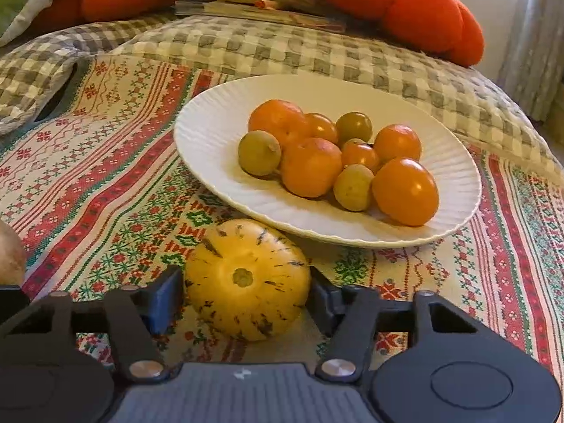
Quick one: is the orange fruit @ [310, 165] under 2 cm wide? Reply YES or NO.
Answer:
NO
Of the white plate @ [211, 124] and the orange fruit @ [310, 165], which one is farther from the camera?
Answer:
The white plate
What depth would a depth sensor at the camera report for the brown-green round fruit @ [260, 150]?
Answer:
Roughly 18.8 cm
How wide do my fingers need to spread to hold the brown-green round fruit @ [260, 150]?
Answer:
Roughly 2.6 cm
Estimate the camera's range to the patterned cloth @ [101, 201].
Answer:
Roughly 20.6 cm
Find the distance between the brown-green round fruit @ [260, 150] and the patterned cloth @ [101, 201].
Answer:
Roughly 11.1 cm
